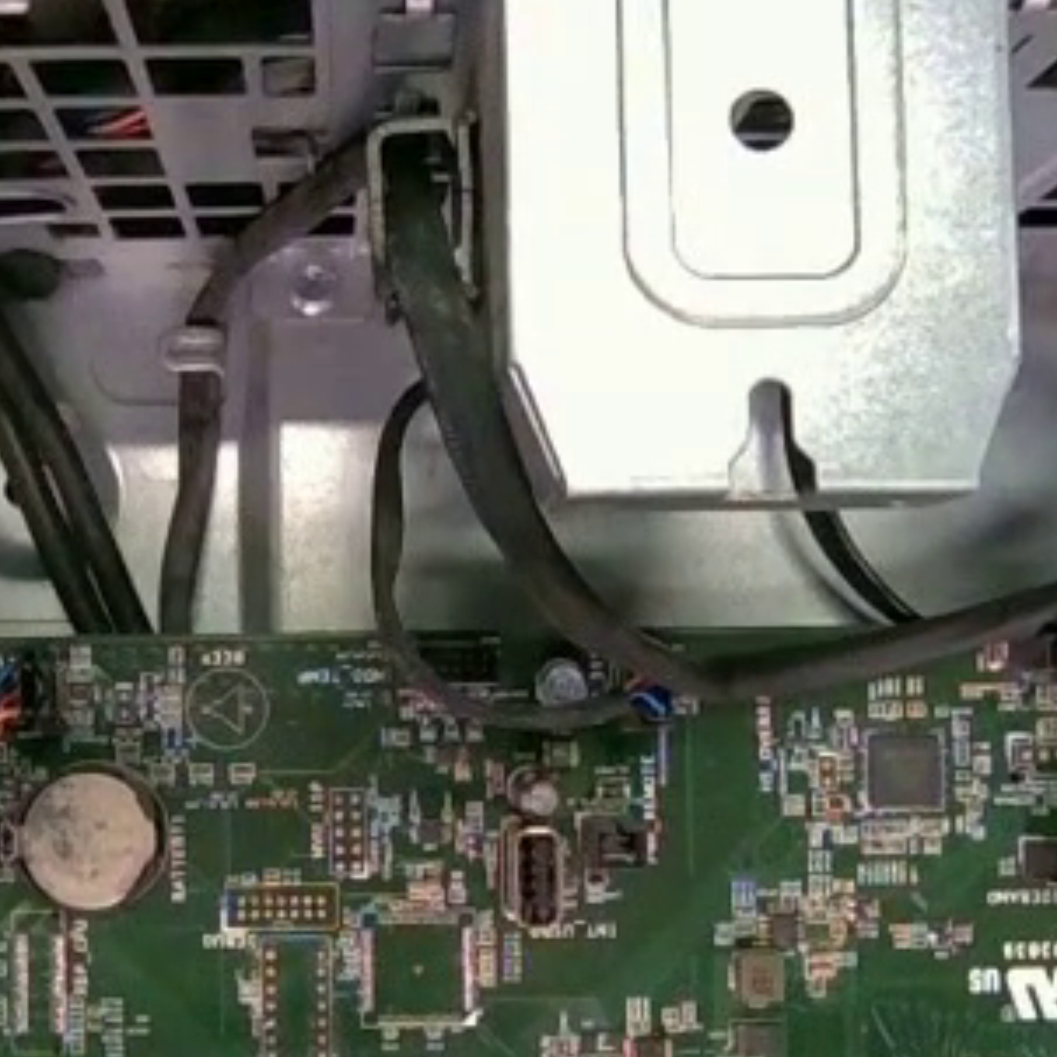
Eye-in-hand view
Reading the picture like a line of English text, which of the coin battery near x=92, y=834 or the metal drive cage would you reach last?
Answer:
the metal drive cage
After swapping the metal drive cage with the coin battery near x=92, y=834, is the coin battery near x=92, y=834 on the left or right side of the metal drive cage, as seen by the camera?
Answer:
right
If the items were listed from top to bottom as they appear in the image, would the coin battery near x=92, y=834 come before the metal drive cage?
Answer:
no
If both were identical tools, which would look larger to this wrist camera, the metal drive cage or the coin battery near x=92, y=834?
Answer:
the metal drive cage
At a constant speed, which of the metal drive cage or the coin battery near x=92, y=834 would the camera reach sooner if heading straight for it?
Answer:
the metal drive cage
